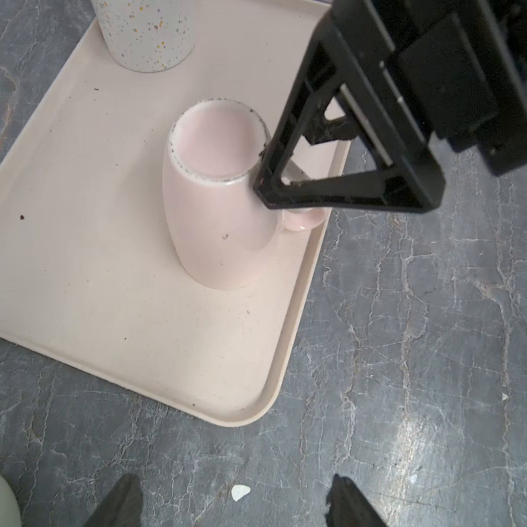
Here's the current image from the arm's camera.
(1) With a dark bar growing down from the image's top, would the white speckled mug at x=148, y=28 stay uncovered longer than the pale pink ceramic mug at x=225, y=231?
Solution: No.
(2) To measure how far the white speckled mug at x=148, y=28 is from the gripper, holding the tape's zero end at the white speckled mug at x=148, y=28, which way would the tape run as seen from the camera, left or right?
Solution: Right.
(3) Which side of the image centre has room free of the tray at x=62, y=273, right or left?
Solution: Right.
(4) If this image were a map with north pointing down, which of the white speckled mug at x=148, y=28 or the pale pink ceramic mug at x=225, y=231 would lie further north?
Solution: The pale pink ceramic mug.
(5) If a photographer sorted just the pale pink ceramic mug at x=225, y=231 and the white speckled mug at x=148, y=28 into near and far layers, would the pale pink ceramic mug at x=225, y=231 go in the foreground or the background?
Solution: The foreground.
